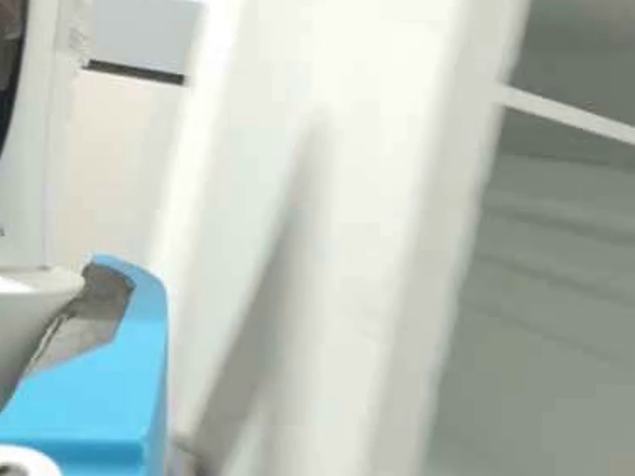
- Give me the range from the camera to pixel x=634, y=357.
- Around 562 millimeters
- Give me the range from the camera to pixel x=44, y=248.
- Around 111 millimeters
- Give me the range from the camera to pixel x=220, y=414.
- Around 445 millimeters
